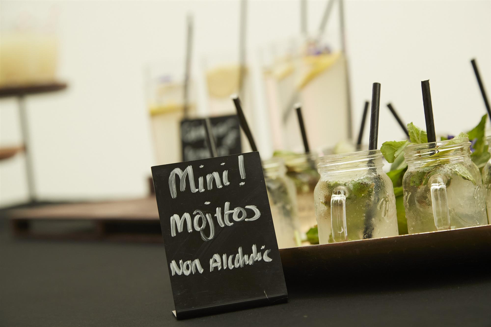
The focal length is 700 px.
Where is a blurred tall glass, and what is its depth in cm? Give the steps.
Position in the image: (309, 89)
Opposite edges: (297, 40), (316, 149)
Apparent span = sqrt((316 - 297)^2 + (149 - 40)^2) = 111 px
Actual span: about 13.1 cm
Depth = focal length * actual span / apparent span = 700 * 13.1 / 111 = 82.6 cm
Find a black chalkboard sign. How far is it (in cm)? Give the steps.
Position in the image: (218, 234)
Opposite edges: (201, 159), (234, 308)
Apparent span = sqrt((234 - 201)^2 + (308 - 159)^2) = 153 px
Actual span: about 11.4 cm
Depth = focal length * actual span / apparent span = 700 * 11.4 / 153 = 52.2 cm
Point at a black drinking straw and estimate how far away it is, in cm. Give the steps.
Position in the image: (188, 66)
Opposite edges: (185, 117), (190, 15)
Apparent span = sqrt((190 - 185)^2 + (117 - 15)^2) = 102 px
Actual span: about 12.8 cm
Depth = focal length * actual span / apparent span = 700 * 12.8 / 102 = 87.8 cm
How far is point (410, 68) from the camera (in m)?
0.968
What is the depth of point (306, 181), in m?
0.629
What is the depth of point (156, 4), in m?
1.242
